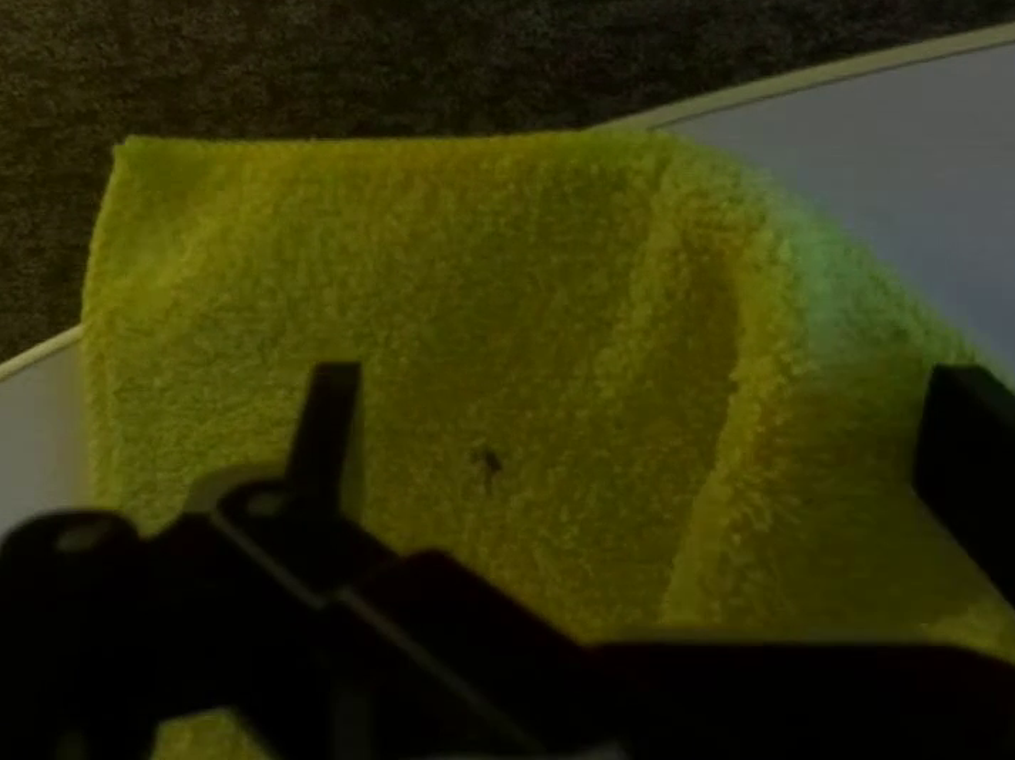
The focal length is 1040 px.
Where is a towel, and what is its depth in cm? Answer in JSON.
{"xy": [649, 356], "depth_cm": 17.4}
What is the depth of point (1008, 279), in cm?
16.5
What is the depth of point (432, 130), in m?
0.993
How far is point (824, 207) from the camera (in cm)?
16.9
